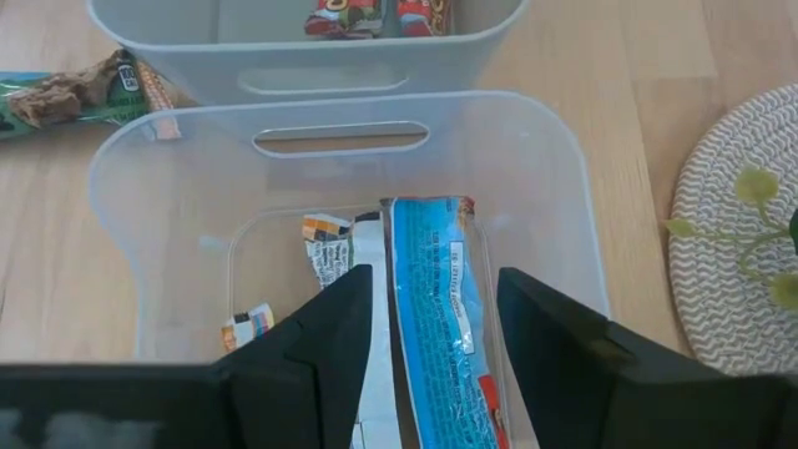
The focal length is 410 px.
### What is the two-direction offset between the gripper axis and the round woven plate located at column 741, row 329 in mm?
right by 135 millimetres, down by 47 millimetres

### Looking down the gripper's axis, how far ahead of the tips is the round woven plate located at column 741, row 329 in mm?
about 50 millimetres

